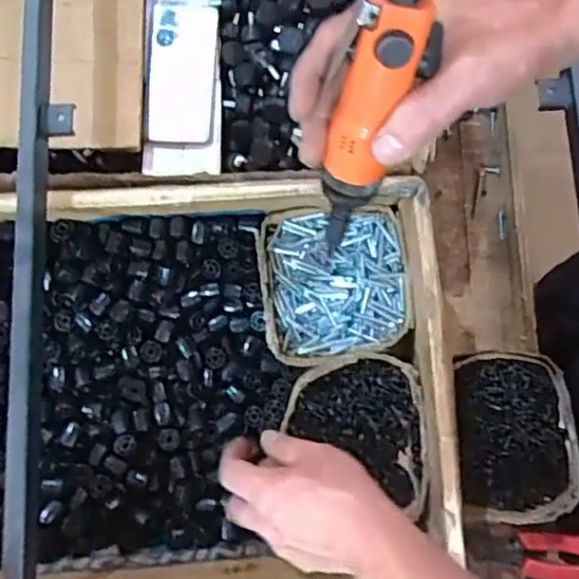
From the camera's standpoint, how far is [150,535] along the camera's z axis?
2.279 feet

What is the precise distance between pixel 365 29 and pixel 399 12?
20mm

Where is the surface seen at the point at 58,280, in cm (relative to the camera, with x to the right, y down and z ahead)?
(-23.4, -1.2, 67.1)

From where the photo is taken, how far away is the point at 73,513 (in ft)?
2.210

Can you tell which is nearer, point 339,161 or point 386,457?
point 339,161

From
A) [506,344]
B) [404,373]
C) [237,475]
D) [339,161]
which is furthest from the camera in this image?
[506,344]

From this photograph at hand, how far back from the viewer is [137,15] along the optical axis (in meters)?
0.677

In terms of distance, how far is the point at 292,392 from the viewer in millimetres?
669

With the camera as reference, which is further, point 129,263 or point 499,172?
point 499,172

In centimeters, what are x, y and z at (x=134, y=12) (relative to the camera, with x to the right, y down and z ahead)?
(-16.9, -30.2, 67.5)

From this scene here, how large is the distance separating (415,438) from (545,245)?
0.850 m

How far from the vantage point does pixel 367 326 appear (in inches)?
26.97

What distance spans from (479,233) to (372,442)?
289 millimetres

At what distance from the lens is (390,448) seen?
67.5 cm

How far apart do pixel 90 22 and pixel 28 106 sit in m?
0.159

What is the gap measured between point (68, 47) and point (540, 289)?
0.795 metres

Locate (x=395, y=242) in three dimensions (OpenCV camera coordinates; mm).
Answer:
(112, -51, 673)

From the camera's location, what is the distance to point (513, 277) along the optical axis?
770 millimetres

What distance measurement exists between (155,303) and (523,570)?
48.6 centimetres

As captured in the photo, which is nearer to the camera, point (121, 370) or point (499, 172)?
point (121, 370)

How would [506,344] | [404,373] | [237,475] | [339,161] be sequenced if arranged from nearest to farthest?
[339,161] < [237,475] < [404,373] < [506,344]

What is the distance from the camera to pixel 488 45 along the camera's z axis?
0.324 meters

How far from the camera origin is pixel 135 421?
69.0cm
